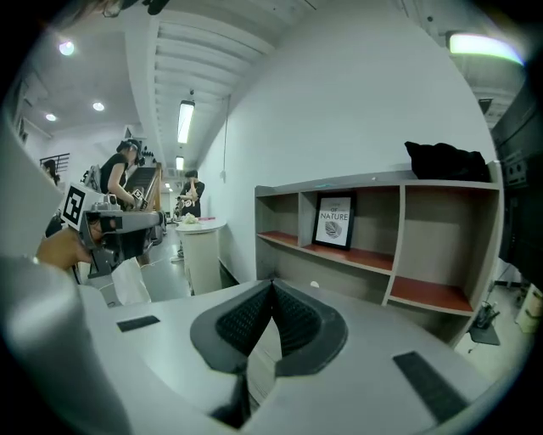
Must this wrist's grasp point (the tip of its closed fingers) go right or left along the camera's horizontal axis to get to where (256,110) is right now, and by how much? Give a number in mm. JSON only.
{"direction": "left", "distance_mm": 124}

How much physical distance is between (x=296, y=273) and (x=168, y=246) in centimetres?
329.2

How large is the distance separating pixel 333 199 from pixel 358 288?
13.96 inches

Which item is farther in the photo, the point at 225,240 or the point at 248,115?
the point at 225,240

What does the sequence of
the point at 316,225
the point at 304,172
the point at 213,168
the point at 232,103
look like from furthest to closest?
1. the point at 213,168
2. the point at 232,103
3. the point at 304,172
4. the point at 316,225

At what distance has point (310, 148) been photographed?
0.532 meters

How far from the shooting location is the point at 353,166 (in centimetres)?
40.0

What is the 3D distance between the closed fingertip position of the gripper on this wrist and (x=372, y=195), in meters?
0.435

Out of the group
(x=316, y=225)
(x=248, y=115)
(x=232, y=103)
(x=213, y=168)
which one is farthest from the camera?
(x=213, y=168)

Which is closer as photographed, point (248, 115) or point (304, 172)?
point (304, 172)

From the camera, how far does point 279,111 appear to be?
0.668 metres

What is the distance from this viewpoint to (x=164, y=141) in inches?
86.36

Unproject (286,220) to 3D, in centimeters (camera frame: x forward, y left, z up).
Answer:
(68.4, -7.3, -1.8)

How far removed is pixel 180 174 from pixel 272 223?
4546mm

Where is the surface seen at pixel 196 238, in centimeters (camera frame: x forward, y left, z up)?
(96.6, 63.1, -17.6)

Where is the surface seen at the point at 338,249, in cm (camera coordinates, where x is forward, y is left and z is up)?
(41.9, -23.1, -11.4)

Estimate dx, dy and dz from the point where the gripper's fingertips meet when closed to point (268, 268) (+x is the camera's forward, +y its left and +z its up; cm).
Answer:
(65.8, 1.9, -26.3)

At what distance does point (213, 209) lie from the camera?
1.937m

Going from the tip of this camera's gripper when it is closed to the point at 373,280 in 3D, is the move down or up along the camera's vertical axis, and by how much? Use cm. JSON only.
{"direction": "down", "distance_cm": 16.8}

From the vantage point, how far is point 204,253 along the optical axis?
1036mm

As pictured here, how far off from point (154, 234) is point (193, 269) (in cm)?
287.4

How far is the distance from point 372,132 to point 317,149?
0.766ft

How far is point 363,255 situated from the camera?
0.347 metres

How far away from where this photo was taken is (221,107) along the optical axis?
1.581m

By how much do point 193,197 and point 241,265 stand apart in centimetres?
152.7

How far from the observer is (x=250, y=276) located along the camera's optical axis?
1082mm

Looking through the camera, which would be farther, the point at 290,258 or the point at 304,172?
the point at 290,258
